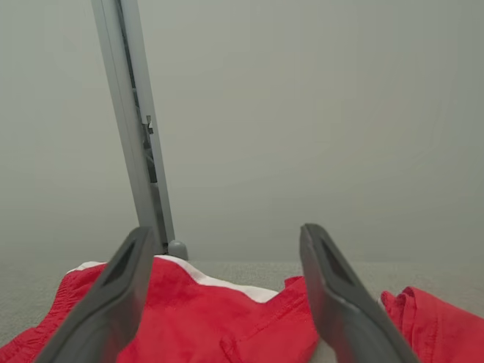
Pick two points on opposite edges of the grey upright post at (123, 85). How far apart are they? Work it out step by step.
Actual size ≈ 7.2 cm
Edges: (109, 88), (149, 81)
Size in pixels = √((149 − 109)² + (88 − 81)²) = 41 px
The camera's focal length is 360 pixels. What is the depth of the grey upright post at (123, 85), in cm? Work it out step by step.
Depth = focal length × actual size ÷ size in pixels = 360 × 7.2 ÷ 41 = 63.2 cm
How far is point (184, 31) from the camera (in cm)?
57.6
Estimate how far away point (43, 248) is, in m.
0.794
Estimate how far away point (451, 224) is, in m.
0.606
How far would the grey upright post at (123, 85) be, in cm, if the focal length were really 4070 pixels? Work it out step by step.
Depth = focal length × actual size ÷ size in pixels = 4070 × 7.2 ÷ 41 = 714.7 cm
